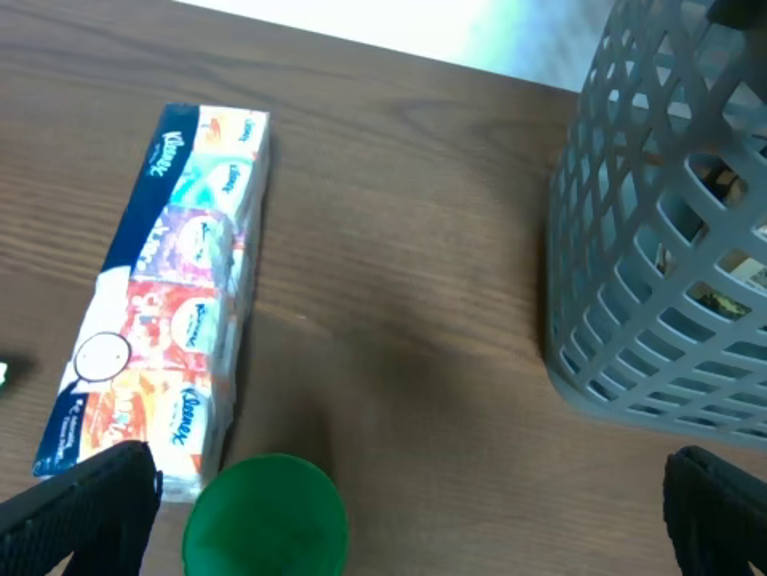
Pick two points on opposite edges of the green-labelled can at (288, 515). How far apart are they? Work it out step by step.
Physical size ≈ 6.1 cm
Edges: (190, 515), (344, 515)
Apparent size = 344 − 190 = 154 px
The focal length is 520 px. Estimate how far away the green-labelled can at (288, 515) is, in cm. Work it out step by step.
Depth = focal length × physical size / apparent size = 520 × 6.1 / 154 = 20.6 cm
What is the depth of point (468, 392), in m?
0.348
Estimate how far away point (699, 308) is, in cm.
21.0
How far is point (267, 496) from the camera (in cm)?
21.6
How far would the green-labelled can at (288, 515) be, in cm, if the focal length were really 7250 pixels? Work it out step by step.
Depth = focal length × physical size / apparent size = 7250 × 6.1 / 154 = 287.2 cm
